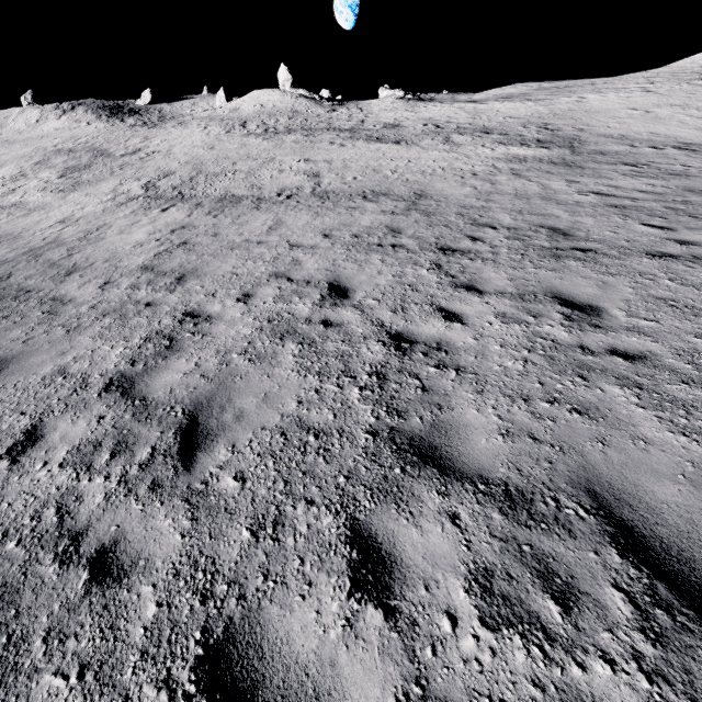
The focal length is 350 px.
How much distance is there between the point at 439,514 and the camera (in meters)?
2.80

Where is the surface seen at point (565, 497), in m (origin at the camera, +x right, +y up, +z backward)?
(1.73, -1.18, -2.83)

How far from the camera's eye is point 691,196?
10.1 m

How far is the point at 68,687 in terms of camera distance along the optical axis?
2.07 metres

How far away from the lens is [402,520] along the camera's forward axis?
2.79 meters

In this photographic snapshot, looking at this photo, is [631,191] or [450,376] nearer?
[450,376]

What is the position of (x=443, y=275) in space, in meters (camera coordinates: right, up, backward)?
(1.87, 1.52, -7.09)

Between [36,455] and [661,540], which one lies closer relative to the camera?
[661,540]

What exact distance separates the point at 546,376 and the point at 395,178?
14.5 m

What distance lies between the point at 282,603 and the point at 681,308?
21.3 ft

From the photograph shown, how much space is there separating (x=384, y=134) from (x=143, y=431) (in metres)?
27.7

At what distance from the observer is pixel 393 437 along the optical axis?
3.57 metres

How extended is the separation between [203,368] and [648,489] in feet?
16.7

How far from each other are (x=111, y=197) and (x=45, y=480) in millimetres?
21706

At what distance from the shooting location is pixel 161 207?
16.3 m

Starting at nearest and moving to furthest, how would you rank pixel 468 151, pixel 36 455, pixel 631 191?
pixel 36 455, pixel 631 191, pixel 468 151

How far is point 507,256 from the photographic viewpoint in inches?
301

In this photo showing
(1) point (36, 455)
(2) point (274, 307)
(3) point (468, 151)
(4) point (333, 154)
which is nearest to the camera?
(1) point (36, 455)

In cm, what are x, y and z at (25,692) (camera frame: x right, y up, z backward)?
(-192, -201, -207)

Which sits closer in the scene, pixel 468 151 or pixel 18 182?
pixel 468 151

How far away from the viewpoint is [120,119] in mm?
53000

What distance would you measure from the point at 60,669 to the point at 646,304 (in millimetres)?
7584

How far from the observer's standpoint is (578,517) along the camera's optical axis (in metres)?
2.69
